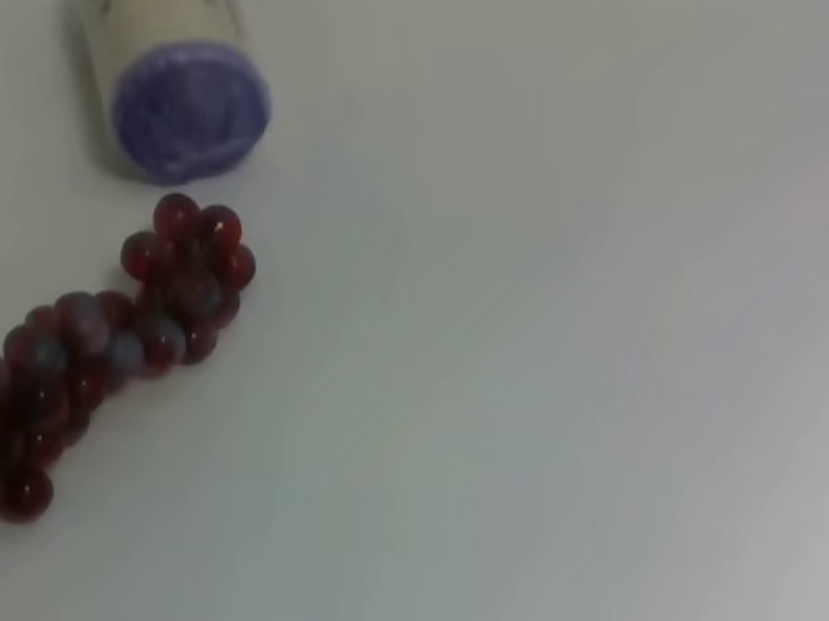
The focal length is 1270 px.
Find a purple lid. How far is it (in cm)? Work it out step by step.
Location: (192, 98)
Endpoints: (113, 125), (266, 95)
Size in pixels = √((266 - 113)² + (125 - 95)²) = 156 px
Actual size ≈ 6.2 cm
Distance from the camera = focal length × actual size / size in pixels = 1270 × 6.2 / 156 = 50.5 cm
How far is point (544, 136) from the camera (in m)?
0.554
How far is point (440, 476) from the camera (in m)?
0.453
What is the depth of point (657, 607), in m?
0.422
